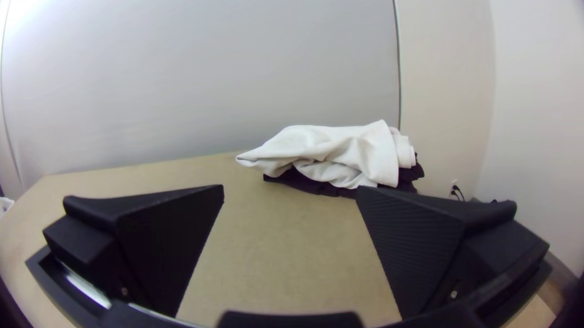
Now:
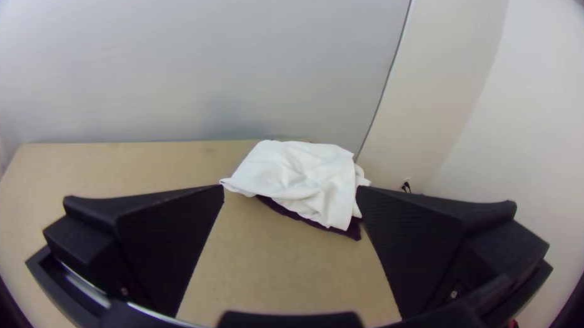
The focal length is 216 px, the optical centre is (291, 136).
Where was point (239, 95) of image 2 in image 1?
[257, 104]
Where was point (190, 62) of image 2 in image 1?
[205, 75]
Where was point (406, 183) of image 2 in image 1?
[454, 187]
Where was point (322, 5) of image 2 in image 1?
[315, 8]
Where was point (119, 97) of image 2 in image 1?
[140, 118]
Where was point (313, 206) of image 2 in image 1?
[347, 160]
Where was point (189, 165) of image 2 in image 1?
[209, 170]
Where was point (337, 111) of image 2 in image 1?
[361, 110]
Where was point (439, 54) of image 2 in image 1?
[440, 35]
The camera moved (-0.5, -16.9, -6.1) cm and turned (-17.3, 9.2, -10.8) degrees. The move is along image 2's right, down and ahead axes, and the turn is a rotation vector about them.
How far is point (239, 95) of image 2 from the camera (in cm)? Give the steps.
Match in image 1: (257, 104)
Lens distortion: small
Without the rotation = (257, 104) rotated by (17.3, -9.2, 10.8) degrees = (229, 19)
Shift in y = 19 - 95 = -76 px
Pixels from centre = 19 - 136 = -117 px
Depth = (focal length × move down - pixels from centre × move ahead) / shift = (216 × (-16.9) - (-117) × (-6.1)) / (-76) = (-3650.4 - 713.7) / (-76) = -4364.1 / (-76) = 57.4 cm
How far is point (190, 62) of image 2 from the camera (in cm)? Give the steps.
Match in image 1: (205, 75)
Lens distortion: too large to triangulate
Depth by eye ≈ 47.7 cm
